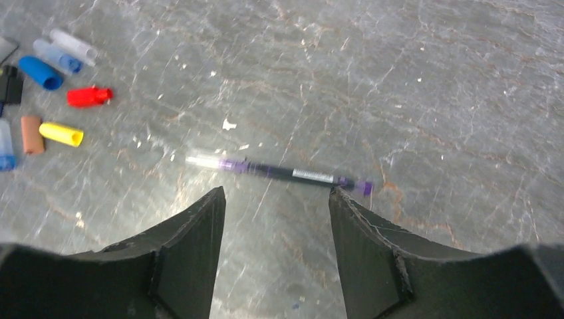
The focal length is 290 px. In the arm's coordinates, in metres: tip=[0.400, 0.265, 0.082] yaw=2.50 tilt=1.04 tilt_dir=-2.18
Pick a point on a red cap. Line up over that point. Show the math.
Red cap: pixel (88, 96)
Where the gripper would land: (283, 196)
Offset right in the image: about -0.158 m
Offset up in the image: about 0.081 m
Image right, in the arm's axes = (cos(yaw), sin(yaw)) = (cos(2.50), sin(2.50)) = (-0.801, 0.598)
Image up, in the arm's axes = (-sin(yaw), cos(yaw)) = (-0.598, -0.801)
Move = offset right * image right + offset up * image up = -0.158 * (-0.801, 0.598) + 0.081 * (-0.598, -0.801) = (0.078, -0.159) m
Goal = tip + move = (0.400, 0.265) + (0.078, -0.159) = (0.478, 0.106) m
Distance to move = sqrt(0.078^2 + (-0.159)^2) = 0.177 m
Lined up already (within 0.02 m)? 0.177 >= 0.02, so no
